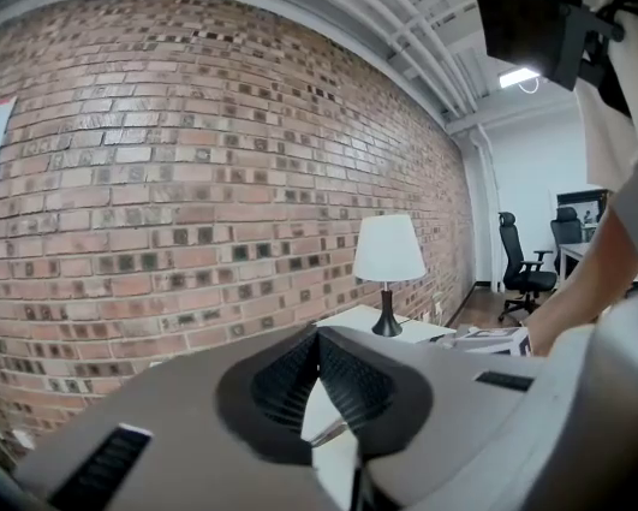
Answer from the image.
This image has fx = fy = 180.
pixel x=441, y=166 camera range	152.0 centimetres
range pixel x=421, y=116 to pixel x=233, y=203	188.4 centimetres
measured depth of pixel x=233, y=203	48.4 centimetres
pixel x=421, y=116/pixel x=352, y=242 closer to camera	pixel x=352, y=242
